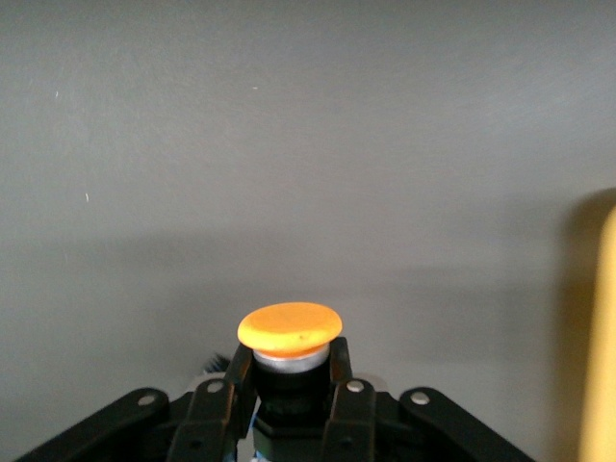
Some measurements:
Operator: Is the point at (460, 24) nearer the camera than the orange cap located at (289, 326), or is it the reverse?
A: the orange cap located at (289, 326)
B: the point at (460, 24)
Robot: A
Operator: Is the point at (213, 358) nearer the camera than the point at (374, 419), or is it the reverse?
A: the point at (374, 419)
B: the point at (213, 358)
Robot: A
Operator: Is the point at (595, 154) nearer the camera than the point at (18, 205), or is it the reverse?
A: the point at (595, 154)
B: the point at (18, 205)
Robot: A
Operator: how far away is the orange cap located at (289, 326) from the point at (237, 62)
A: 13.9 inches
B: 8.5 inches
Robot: B
